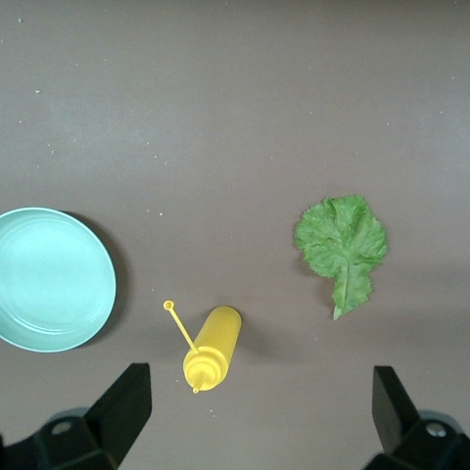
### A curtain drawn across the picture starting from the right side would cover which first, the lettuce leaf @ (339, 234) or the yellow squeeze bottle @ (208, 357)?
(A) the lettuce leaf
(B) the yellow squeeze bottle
A

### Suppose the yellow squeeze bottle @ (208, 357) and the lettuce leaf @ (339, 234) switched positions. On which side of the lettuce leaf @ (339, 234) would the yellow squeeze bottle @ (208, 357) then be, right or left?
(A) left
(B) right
B

